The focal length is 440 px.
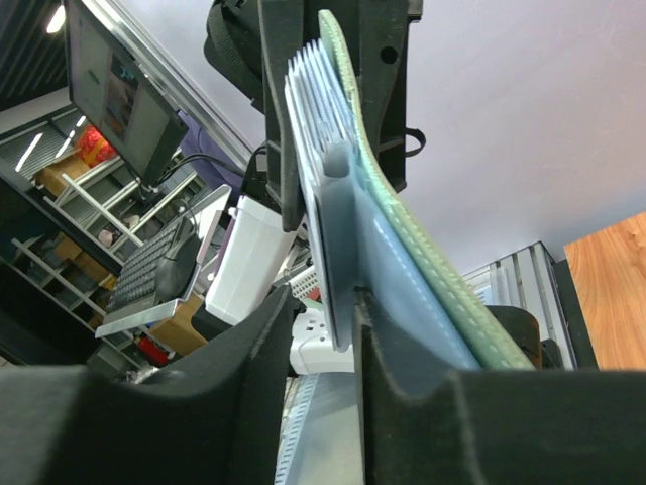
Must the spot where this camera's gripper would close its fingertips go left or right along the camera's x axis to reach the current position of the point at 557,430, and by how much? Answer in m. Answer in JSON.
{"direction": "right", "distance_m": 0.016}

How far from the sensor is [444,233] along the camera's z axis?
0.722 metres

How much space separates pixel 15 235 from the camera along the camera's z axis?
3.980m

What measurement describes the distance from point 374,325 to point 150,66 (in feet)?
2.246

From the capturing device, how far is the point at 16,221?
3999mm

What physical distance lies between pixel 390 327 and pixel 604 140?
2.018ft

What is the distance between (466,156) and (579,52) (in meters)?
0.191

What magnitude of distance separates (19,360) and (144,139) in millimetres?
3797

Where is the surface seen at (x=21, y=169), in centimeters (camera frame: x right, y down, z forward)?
(-265.7, -64.7, 391.8)

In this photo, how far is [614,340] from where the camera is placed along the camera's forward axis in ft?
1.544

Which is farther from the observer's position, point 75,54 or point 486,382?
point 75,54

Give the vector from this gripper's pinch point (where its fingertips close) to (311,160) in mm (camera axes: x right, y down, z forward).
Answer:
(-4, -41, -32)

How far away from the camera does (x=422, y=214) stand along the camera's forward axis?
71.3 centimetres

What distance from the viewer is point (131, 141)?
70.4cm

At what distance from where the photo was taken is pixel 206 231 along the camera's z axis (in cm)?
60.3

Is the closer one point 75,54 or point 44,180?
point 75,54

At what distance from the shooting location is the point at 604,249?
0.578 meters

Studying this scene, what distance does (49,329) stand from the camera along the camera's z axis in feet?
13.034

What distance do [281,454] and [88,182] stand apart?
4034 mm

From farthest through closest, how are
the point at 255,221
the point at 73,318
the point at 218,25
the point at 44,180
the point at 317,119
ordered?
the point at 73,318 → the point at 44,180 → the point at 255,221 → the point at 218,25 → the point at 317,119

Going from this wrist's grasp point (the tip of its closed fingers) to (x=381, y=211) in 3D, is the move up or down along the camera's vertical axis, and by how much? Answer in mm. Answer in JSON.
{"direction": "up", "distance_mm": 26}

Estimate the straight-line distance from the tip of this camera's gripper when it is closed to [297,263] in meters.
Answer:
0.856

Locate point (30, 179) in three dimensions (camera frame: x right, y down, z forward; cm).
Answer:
(-258.5, -56.0, 393.0)

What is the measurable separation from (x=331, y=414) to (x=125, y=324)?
36.3cm

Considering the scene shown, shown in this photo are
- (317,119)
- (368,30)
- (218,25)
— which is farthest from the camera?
(218,25)

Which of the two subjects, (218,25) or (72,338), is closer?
(218,25)

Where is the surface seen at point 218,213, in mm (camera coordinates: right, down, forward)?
(-138, -38, 585)
